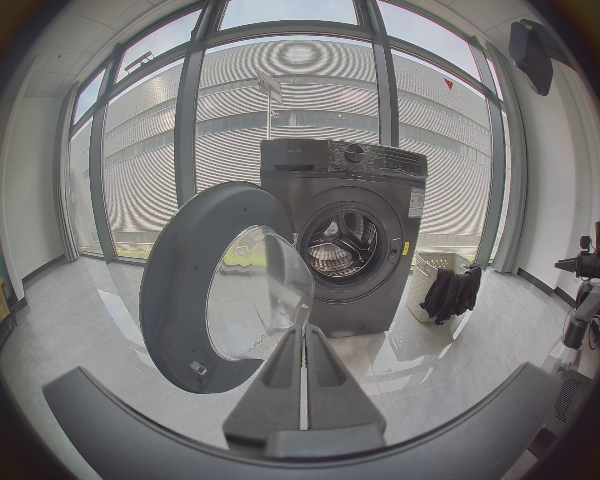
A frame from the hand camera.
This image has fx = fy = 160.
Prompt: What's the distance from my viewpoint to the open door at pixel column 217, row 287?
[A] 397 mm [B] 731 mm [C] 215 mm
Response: [C]

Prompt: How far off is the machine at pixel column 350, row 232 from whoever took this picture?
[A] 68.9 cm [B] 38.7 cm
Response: [A]

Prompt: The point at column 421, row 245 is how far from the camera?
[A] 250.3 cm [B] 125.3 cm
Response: [B]

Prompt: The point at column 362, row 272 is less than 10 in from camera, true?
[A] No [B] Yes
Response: [A]

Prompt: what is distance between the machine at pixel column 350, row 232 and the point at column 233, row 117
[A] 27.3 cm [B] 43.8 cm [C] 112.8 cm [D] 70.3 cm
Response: [C]

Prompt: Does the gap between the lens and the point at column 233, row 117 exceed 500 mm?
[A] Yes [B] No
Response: [A]

